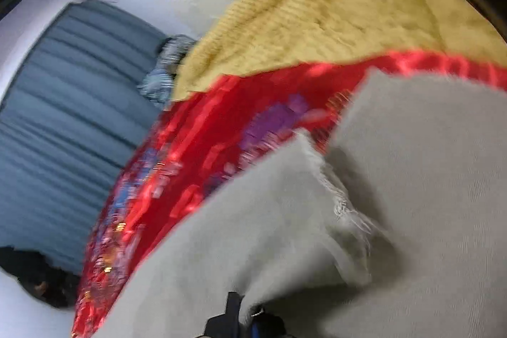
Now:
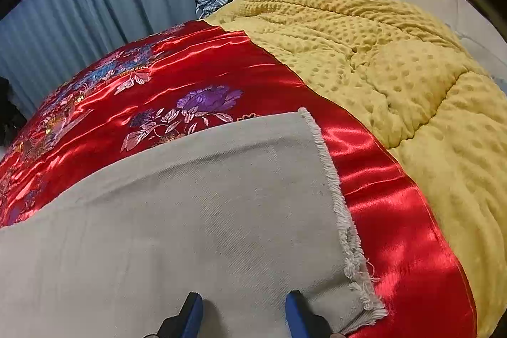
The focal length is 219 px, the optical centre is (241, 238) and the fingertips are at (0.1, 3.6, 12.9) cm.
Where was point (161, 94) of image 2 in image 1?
[211, 157]
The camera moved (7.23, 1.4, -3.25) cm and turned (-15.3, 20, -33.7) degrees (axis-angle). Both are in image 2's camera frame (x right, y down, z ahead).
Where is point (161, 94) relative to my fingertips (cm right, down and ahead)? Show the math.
Match in image 1: (211, 157)
Lens distortion: too large to triangulate
Estimated depth ≈ 21.7 cm
Right of the camera ≈ -10.0 cm
Down from the camera ≈ -18.0 cm
Offset = (right, down, depth) − fingertips = (-10.0, -18.0, 21.7) − (0.1, 3.6, 12.9) = (-10.1, -21.6, 8.8) cm
If I closed now, would that point be between the fingertips? no
